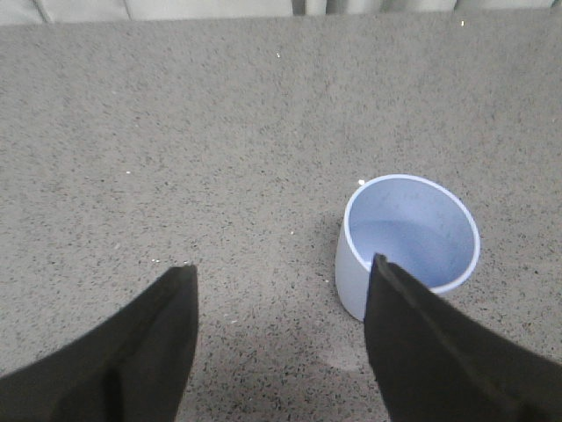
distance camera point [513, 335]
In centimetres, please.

about 32.7 centimetres

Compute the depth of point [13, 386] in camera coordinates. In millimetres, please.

about 65 millimetres

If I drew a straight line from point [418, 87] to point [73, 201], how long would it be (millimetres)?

about 362 millimetres

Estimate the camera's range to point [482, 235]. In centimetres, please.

about 37.3 centimetres

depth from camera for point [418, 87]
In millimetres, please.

about 470 millimetres

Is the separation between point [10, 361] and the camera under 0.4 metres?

yes

